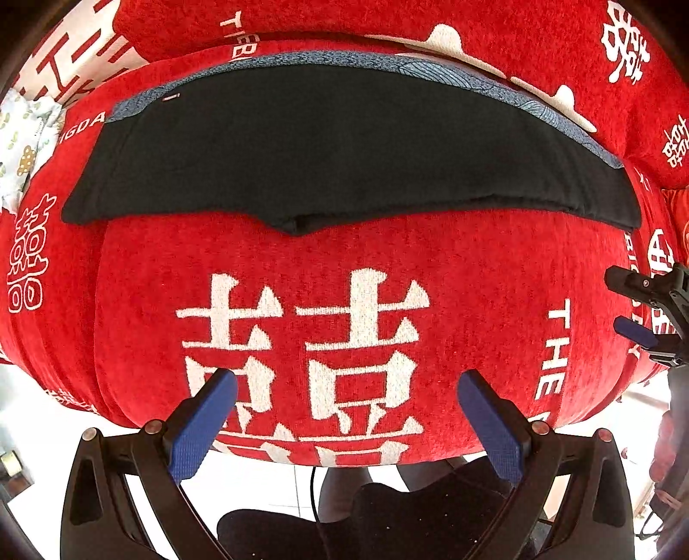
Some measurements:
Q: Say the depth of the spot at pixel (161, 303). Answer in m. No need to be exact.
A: ~0.20 m
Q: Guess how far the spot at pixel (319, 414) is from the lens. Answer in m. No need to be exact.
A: ~0.21 m
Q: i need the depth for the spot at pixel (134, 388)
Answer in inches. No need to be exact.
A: ~8 in
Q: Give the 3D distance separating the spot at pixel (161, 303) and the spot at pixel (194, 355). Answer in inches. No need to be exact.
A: ~2 in
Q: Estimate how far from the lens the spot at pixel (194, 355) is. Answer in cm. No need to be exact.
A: ~20 cm
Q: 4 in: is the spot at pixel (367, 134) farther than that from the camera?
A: yes
